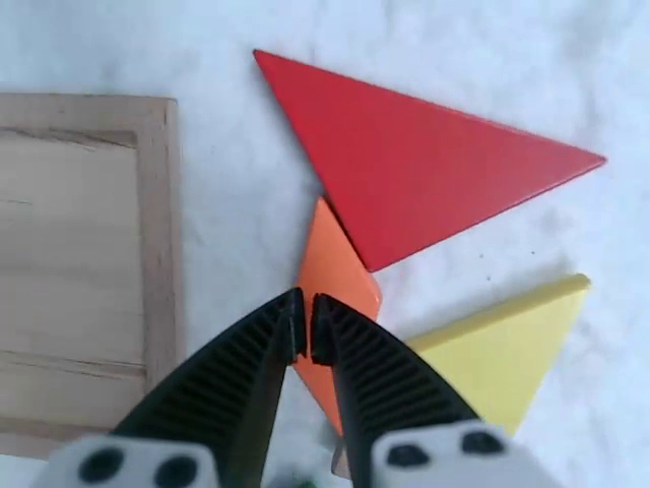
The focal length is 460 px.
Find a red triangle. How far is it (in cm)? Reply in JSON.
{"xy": [413, 170], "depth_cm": 12.0}
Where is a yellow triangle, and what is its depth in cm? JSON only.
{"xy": [495, 355], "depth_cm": 13.0}
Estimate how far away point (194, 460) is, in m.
0.073
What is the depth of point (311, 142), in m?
0.121
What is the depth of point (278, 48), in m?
0.125
